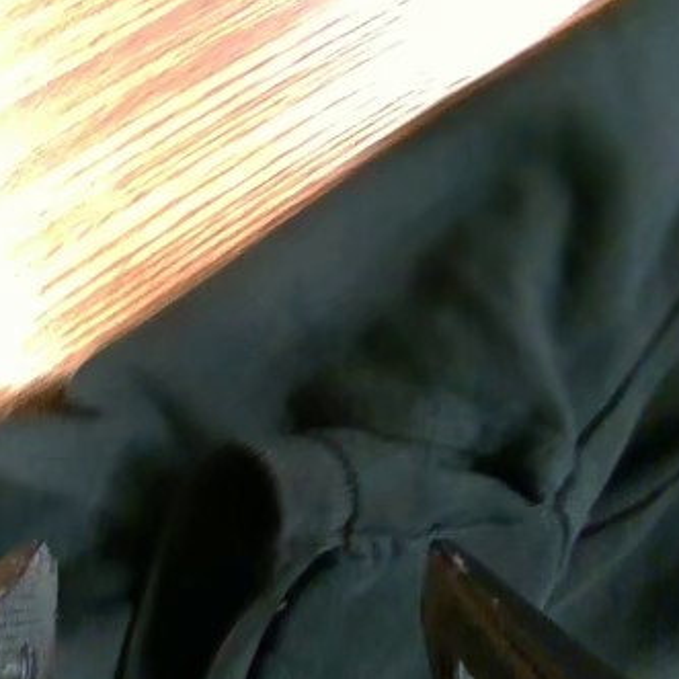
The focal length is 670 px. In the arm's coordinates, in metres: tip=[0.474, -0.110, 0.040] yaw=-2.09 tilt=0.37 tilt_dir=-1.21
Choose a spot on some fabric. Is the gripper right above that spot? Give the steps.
Fabric: at (542, 362)
Where the gripper would land: (190, 462)
Offset right in the picture: about 0.078 m
Offset up in the picture: about 0.019 m
Picture right, in the arm's axes = (cos(yaw), sin(yaw)) = (cos(-2.09), sin(-2.09)) = (-0.496, -0.868)
Picture up, in the arm's axes = (-sin(yaw), cos(yaw)) = (0.868, -0.496)
Move = offset right * picture right + offset up * picture up = 0.078 * (-0.496, -0.868) + 0.019 * (0.868, -0.496) = (-0.022, -0.077) m
New position = tip + move = (0.474, -0.110) + (-0.022, -0.077) = (0.452, -0.187) m
Distance to move = sqrt((-0.022)^2 + (-0.077)^2) = 0.080 m
Lined up (within 0.02 m)? 0.080 >= 0.02, so no
